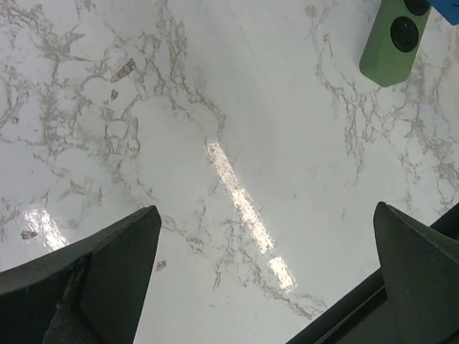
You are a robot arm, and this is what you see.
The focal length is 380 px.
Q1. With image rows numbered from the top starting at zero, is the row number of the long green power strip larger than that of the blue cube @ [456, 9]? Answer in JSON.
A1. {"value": "yes"}

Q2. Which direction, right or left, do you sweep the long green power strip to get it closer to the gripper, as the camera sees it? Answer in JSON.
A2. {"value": "left"}

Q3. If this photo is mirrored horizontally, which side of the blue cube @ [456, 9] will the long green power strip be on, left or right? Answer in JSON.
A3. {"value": "right"}

